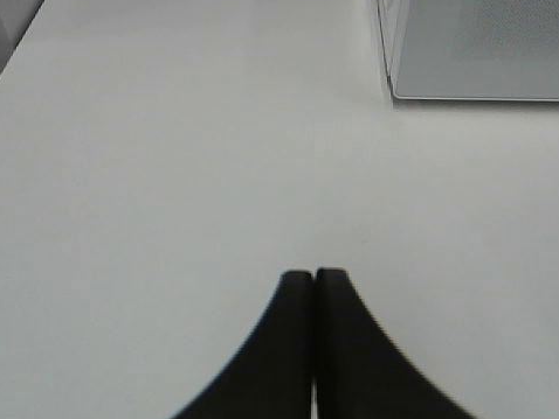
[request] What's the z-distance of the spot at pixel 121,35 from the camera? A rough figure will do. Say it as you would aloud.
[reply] Fifty-nine centimetres
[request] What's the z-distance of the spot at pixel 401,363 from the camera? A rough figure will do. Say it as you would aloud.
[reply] Eight centimetres
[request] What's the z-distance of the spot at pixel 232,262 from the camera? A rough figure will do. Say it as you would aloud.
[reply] Forty-two centimetres
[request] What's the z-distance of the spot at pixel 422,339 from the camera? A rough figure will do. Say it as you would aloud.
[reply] Thirty-eight centimetres
